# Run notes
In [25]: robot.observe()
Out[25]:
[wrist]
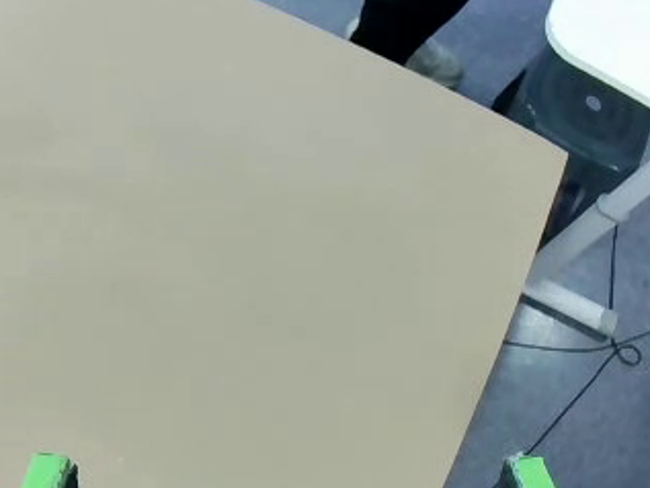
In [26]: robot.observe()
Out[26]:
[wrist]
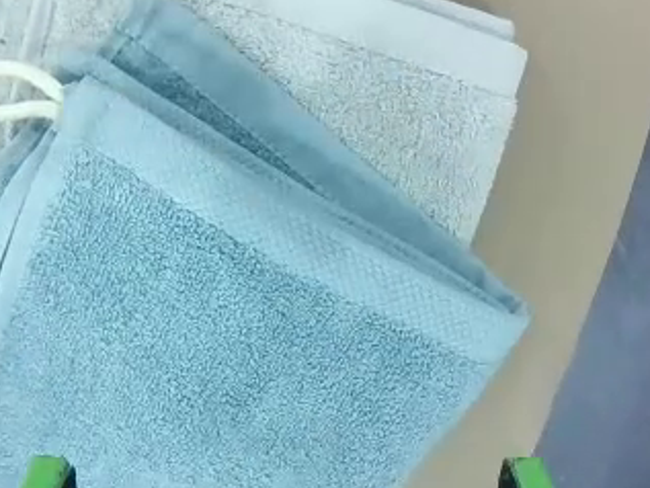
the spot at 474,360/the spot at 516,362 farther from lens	the spot at 516,362
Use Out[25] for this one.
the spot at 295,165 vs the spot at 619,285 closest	the spot at 295,165
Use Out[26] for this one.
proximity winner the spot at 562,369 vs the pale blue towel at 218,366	the pale blue towel at 218,366
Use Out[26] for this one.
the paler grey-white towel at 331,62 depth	10.3 in
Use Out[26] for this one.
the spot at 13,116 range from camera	9.9 in
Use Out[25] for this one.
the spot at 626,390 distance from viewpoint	65.2 in
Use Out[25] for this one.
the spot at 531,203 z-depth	30.4 in
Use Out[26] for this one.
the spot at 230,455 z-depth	10.0 in
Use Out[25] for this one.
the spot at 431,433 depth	26.5 in
